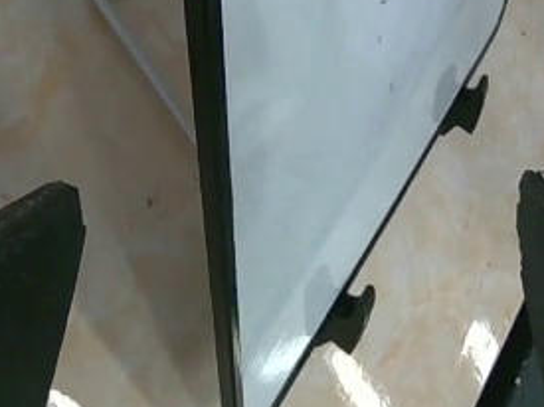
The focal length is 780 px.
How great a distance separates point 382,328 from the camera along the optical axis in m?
0.364

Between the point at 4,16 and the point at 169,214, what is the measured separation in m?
0.089

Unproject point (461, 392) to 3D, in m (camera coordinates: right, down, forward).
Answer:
(0.096, 0.094, 0.402)

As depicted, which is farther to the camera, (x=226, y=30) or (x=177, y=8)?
(x=177, y=8)

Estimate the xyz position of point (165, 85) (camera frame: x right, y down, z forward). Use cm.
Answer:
(-4.0, -4.5, 28.9)

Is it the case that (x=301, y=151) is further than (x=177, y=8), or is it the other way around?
(x=177, y=8)

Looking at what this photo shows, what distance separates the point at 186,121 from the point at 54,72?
0.057m

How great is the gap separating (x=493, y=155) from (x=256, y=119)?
1.065ft

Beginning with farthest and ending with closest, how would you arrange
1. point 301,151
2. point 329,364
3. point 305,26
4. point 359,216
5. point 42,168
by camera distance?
point 329,364 → point 359,216 → point 42,168 → point 301,151 → point 305,26

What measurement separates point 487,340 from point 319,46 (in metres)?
0.282

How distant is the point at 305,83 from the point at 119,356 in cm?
12.1

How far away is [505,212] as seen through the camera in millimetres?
464

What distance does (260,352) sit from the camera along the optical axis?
0.239 m

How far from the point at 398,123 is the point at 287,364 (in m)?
0.099

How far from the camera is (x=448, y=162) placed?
42.5cm

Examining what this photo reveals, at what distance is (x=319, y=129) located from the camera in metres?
0.214

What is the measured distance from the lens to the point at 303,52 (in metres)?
0.182

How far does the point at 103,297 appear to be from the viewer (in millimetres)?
261

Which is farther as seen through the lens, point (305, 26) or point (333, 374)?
point (333, 374)

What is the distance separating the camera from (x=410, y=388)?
373 mm

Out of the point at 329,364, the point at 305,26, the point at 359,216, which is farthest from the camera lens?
the point at 329,364

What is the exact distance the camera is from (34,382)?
129mm

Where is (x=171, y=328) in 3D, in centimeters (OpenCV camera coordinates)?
(-3.5, 4.3, 27.9)
